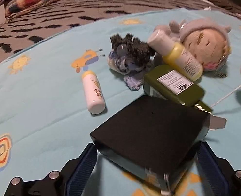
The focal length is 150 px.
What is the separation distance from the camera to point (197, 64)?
0.167 metres

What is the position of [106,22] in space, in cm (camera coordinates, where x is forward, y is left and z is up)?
(35.8, 4.3, 19.8)

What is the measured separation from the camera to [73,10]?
57.4 centimetres

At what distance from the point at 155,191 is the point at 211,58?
0.168 m

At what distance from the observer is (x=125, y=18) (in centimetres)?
37.1

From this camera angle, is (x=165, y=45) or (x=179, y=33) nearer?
(x=165, y=45)

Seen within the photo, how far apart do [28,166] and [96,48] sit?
218mm

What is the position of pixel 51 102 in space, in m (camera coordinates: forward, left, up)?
(0.180, 0.091, -0.005)

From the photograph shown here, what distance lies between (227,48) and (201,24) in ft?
0.155

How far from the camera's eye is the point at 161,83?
0.148 meters

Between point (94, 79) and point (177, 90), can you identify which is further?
point (94, 79)

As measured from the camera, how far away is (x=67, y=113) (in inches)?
6.48

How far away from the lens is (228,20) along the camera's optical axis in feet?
1.391

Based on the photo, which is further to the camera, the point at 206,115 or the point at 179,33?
the point at 179,33

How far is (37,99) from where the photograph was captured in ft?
0.615

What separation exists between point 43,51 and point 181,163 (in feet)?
1.097

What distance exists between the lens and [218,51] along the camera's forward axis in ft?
0.503
